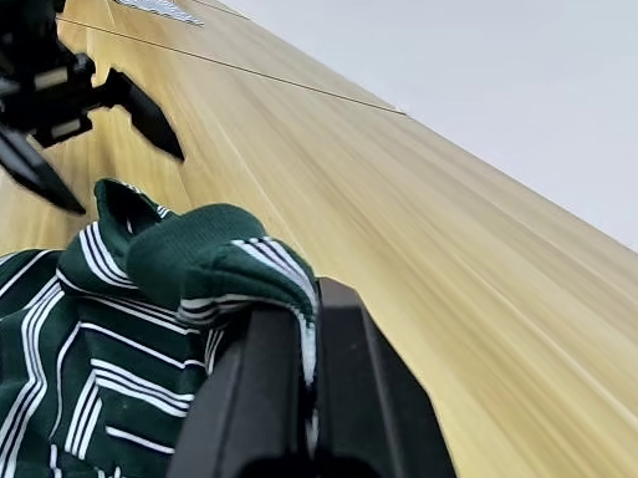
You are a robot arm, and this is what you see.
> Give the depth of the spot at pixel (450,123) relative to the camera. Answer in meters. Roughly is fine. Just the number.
0.79
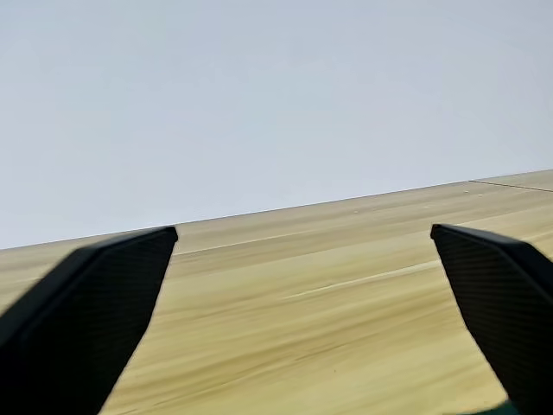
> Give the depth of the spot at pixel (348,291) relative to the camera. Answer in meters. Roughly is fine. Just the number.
0.34
